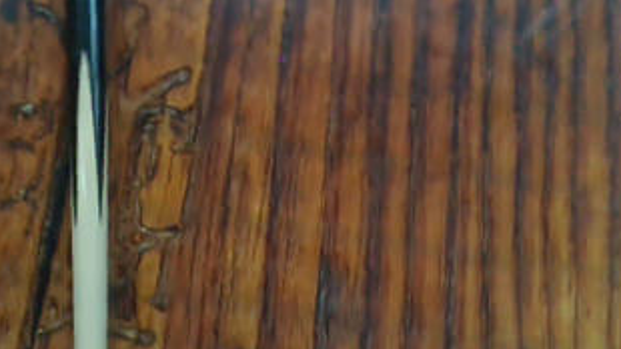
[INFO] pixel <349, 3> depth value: 0.462 m
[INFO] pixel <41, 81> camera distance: 0.430 m
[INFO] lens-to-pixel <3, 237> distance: 0.412 m
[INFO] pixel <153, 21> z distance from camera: 0.445 m
